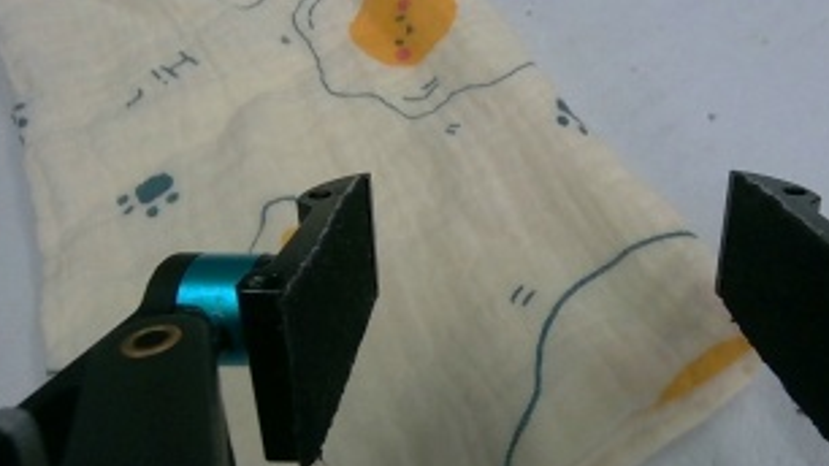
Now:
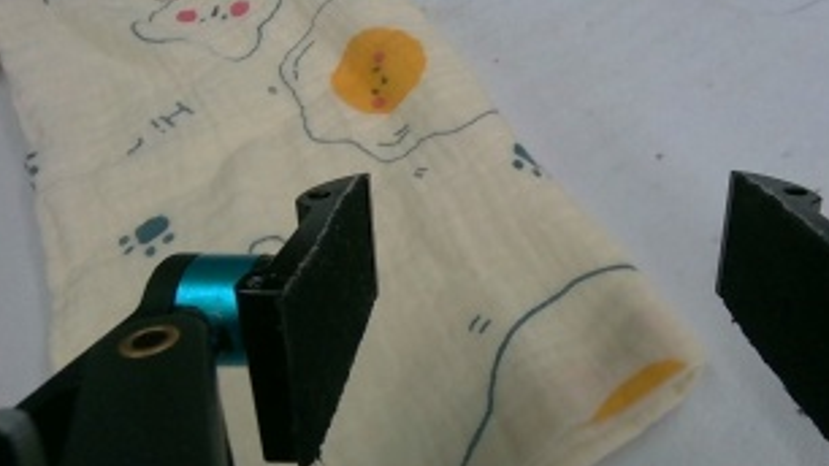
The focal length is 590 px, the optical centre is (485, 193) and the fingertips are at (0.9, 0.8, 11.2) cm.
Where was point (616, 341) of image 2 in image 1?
[678, 316]
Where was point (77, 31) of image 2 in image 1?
out of view
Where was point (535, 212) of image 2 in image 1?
[582, 173]
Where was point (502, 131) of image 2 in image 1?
[543, 85]
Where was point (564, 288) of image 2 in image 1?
[617, 256]
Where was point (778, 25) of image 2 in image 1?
out of view
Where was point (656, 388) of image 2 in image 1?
[727, 368]
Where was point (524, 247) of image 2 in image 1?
[571, 211]
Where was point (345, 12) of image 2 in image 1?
out of view
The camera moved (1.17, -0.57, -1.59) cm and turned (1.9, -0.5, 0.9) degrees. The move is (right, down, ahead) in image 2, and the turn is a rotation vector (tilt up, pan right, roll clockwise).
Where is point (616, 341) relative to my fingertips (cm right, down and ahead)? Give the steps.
Same point in image 1: (678, 316)
Lens distortion: small
Without the rotation = (678, 316) rotated by (-1.9, 0.5, -0.9) degrees = (687, 334)
Parallax in x = 687 − 616 = 71 px
Pixels from centre = 687 − 485 = 202 px
Depth = (focal length × move right − pixels from centre × move ahead) / parallax = (590 × 1.17 − 202 × (-1.59)) / 71 = (690.3 − (-321.18)) / 71 = 1011.48 / 71 = 14.2 cm
Right of the camera = (x − centre x) × depth / focal length = (616 − 485) × 14.2 / 590 = 3.2 cm
Down from the camera = (y − centre y) × depth / focal length = (341 − 193) × 14.2 / 590 = 3.6 cm
Offset = (right, down, depth) − fingertips = (3.2, 3.6, 14.2) − (0.9, 0.8, 11.2) = (2.3, 2.8, 3.0) cm
Between the fingers? no
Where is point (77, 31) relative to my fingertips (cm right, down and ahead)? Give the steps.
Same point in image 1: out of view, so can't triangulate
Depth ≈ 23.1 cm
Right of the camera ≈ -16.2 cm
Down from the camera ≈ -6.4 cm
Offset = (right, down, depth) − fingertips = (-16.2, -6.4, 23.1) − (0.9, 0.8, 11.2) = (-17.1, -7.2, 11.9) cm
Between the fingers? no
